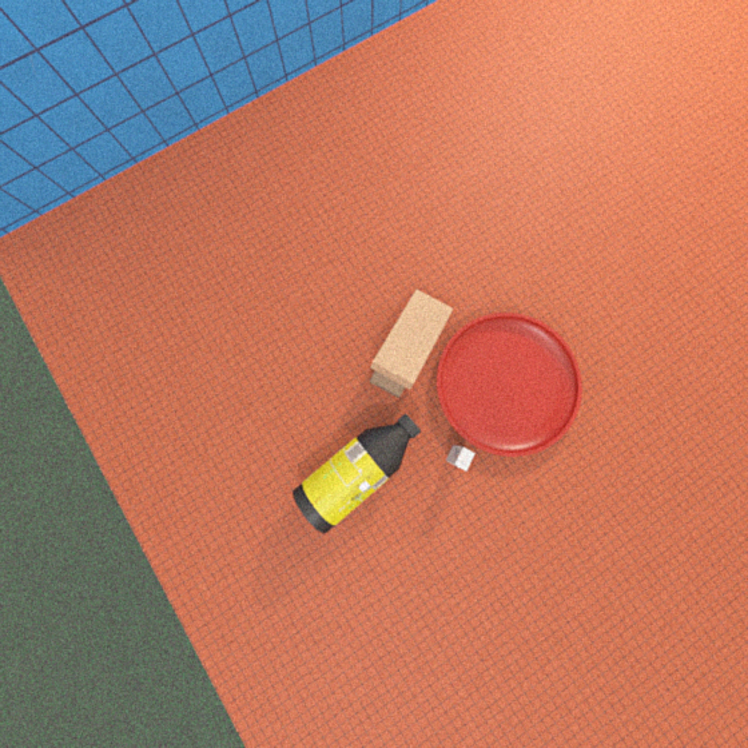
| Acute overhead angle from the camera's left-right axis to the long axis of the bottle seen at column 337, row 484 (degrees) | 40 |
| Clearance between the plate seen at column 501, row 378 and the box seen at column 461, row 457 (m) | 0.011 |
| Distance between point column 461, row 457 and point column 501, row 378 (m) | 0.130 |
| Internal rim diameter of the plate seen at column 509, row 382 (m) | 0.177 |
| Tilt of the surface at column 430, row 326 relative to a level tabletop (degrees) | 15 |
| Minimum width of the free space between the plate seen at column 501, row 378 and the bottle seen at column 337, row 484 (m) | 0.040 |
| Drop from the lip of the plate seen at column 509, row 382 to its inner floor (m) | 0.014 |
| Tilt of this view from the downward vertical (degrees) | 8 |
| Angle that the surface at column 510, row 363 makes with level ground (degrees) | 0 |
